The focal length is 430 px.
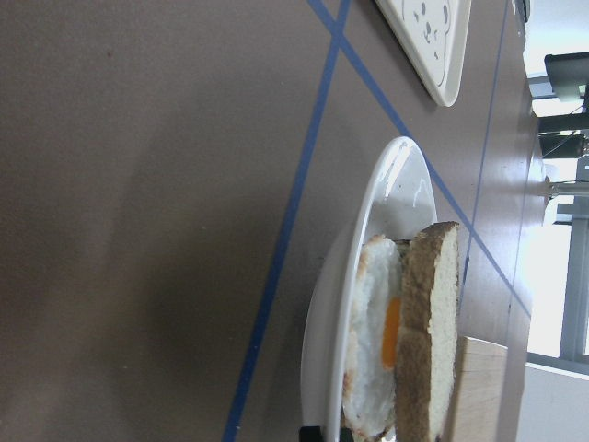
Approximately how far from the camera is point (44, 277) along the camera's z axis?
0.500 feet

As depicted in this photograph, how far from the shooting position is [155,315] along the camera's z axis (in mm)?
191

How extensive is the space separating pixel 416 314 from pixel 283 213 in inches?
4.26

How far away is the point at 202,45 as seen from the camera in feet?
0.664

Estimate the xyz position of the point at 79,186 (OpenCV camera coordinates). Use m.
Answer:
(-0.080, -0.014, 0.160)

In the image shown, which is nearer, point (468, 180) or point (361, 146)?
point (361, 146)

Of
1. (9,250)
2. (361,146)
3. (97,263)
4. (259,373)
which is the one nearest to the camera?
(9,250)

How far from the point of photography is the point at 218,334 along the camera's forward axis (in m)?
0.224

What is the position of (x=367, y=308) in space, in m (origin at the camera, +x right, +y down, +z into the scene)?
(0.031, 0.036, 0.180)

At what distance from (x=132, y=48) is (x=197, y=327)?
12.9cm

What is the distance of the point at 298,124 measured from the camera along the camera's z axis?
0.274 meters

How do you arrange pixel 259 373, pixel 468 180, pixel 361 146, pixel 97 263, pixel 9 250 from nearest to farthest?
pixel 9 250, pixel 97 263, pixel 259 373, pixel 361 146, pixel 468 180

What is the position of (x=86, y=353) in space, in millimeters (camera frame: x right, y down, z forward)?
(-82, 51, 167)

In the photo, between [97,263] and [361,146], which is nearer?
[97,263]

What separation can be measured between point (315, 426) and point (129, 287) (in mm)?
94

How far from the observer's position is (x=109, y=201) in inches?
6.72

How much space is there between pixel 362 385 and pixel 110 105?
0.496 ft

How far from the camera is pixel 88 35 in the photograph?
15.6cm

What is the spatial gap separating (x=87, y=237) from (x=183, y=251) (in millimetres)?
47

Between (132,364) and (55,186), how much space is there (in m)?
0.081

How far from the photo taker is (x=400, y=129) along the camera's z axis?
408mm

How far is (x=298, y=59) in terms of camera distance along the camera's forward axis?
26.8cm
